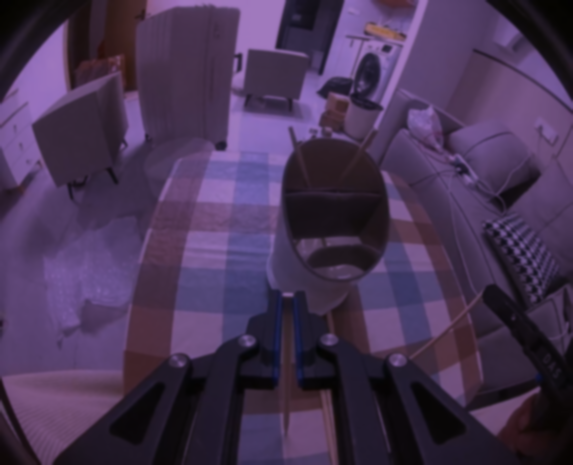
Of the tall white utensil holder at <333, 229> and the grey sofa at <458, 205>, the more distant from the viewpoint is the grey sofa.
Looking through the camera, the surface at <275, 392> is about 8.4 in away.
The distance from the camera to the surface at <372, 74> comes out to 53.5 in.
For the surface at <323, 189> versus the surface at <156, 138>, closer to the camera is the surface at <323, 189>.
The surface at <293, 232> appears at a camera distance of 8.6 in.
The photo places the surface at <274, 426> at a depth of 7.4 in.
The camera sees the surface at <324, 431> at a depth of 7.5 in.
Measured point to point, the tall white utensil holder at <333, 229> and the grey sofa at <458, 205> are 25.5 in apart.
